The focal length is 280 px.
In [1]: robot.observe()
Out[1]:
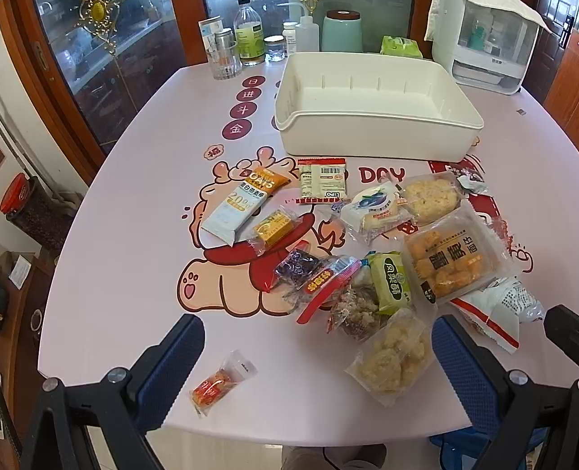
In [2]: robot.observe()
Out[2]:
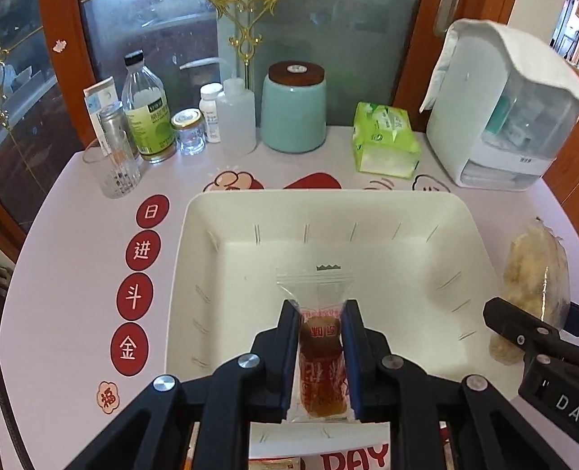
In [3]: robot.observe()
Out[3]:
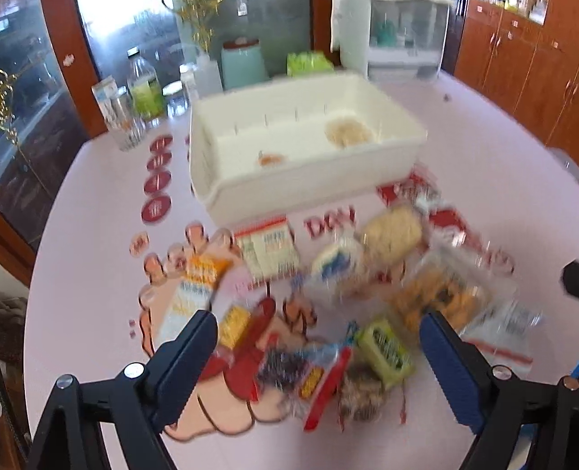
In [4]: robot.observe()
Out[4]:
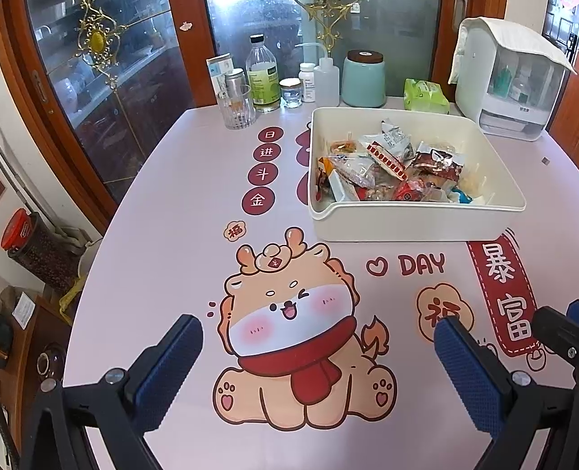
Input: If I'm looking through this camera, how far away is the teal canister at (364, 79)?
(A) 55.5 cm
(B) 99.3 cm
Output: (A)
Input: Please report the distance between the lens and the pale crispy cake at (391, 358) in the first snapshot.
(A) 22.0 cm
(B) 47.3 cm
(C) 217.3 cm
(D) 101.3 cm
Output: (A)
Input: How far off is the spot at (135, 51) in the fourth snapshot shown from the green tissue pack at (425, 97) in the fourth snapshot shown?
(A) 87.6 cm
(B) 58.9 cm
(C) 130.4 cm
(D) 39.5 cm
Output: (A)
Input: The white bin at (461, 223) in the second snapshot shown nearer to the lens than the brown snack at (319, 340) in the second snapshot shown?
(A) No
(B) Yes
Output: (A)
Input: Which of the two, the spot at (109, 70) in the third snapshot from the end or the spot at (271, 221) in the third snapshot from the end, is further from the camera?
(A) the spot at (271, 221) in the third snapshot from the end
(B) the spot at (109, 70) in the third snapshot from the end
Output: (B)
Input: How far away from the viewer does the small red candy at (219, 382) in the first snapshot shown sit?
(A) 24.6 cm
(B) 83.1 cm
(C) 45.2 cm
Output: (A)
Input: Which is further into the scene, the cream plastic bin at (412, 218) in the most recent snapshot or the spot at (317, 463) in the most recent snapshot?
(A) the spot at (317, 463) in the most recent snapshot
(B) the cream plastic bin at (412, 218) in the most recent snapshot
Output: (B)
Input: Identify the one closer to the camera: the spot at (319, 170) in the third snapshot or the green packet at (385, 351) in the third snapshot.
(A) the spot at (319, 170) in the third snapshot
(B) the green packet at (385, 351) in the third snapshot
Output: (B)
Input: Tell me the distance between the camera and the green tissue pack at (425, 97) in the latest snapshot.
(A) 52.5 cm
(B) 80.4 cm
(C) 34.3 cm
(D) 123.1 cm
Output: (A)
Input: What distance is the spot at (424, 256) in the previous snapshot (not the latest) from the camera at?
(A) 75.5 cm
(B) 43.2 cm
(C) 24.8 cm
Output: (C)
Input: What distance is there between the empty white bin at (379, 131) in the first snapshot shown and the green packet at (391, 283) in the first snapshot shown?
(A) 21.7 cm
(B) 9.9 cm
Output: (A)
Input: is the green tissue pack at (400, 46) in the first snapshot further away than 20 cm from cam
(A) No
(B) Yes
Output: (B)
